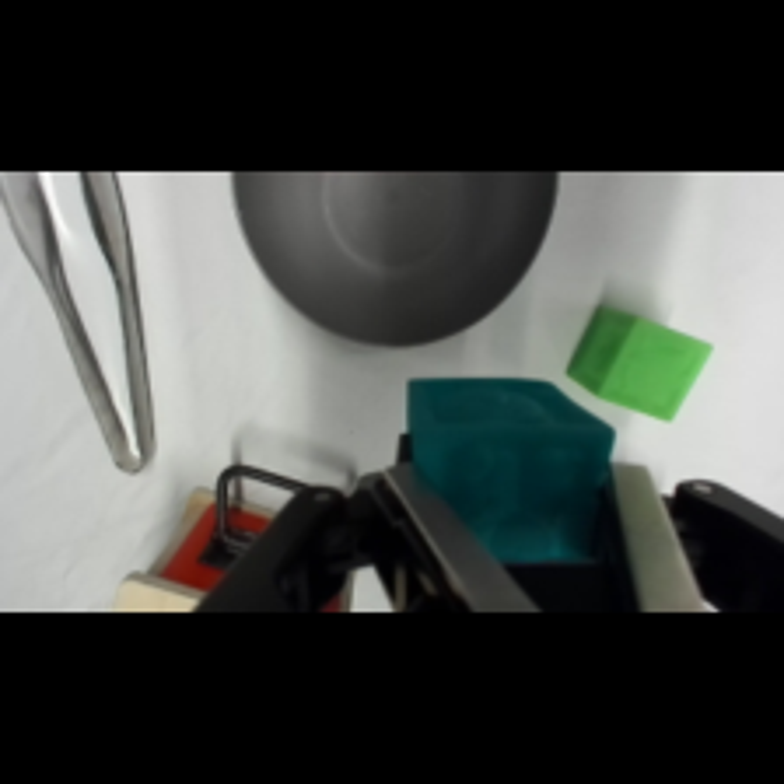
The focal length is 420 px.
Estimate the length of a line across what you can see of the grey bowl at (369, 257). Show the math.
Physical size ≈ 15.8 cm
Edges: (260, 259), (533, 259)
Apparent size = 533 − 260 = 273 px
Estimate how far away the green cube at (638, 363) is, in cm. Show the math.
Physical size ≈ 5.3 cm
Edges: (623, 403), (653, 324)
Apparent size = √((653 − 623)² + (403 − 324)²) = 85 px
Distance = focal length × physical size / apparent size = 420 × 5.3 / 85 = 26.2 cm
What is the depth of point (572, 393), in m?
0.331
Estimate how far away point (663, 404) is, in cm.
28.3
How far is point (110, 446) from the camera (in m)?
0.328
